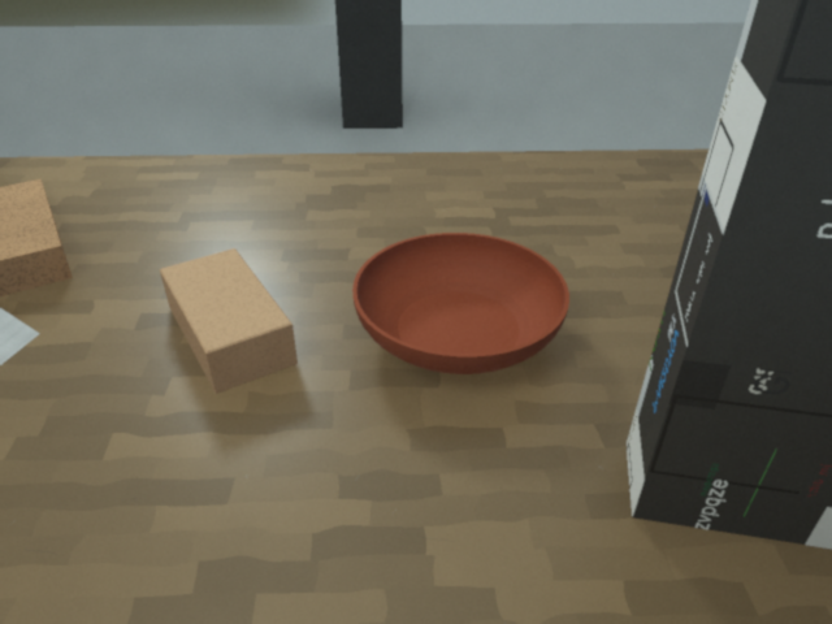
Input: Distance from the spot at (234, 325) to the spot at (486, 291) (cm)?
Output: 14.6
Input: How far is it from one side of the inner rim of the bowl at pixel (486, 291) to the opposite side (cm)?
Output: 10.9
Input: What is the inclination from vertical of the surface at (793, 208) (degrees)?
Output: 0
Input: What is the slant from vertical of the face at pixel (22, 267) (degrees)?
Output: 0
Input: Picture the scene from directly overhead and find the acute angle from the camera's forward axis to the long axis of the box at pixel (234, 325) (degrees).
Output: 32
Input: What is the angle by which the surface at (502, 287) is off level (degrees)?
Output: 34
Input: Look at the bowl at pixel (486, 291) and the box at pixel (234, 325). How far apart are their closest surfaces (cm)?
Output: 3.3
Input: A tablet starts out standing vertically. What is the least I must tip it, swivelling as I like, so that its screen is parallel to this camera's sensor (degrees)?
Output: 37
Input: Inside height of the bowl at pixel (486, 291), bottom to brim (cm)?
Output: 2.7
